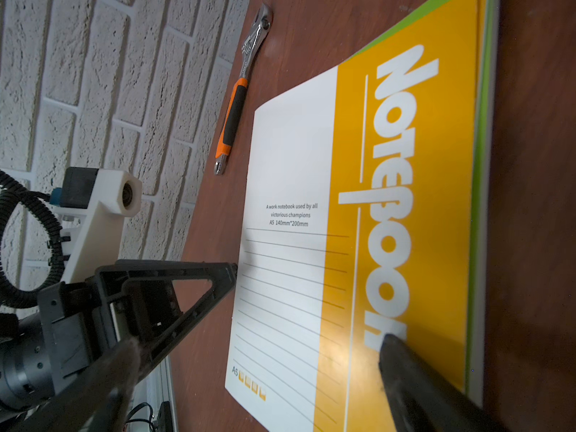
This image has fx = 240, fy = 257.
How far is point (369, 230) from me, looking through this camera?
A) 5.0 in
B) 10.1 in
C) 20.1 in
A
From the camera, how far is point (6, 123)?
A) 11.9 in
B) 2.6 in
C) 5.6 in
A
distance camera point (351, 340)
A) 2.9 in
B) 8.7 in
C) 5.0 in
C
How far does the camera sit from point (78, 355)?
A) 8.6 in
B) 3.3 in
C) 5.3 in
D) 13.9 in
C
depth of point (304, 197)
A) 6.7 in
B) 10.6 in
A
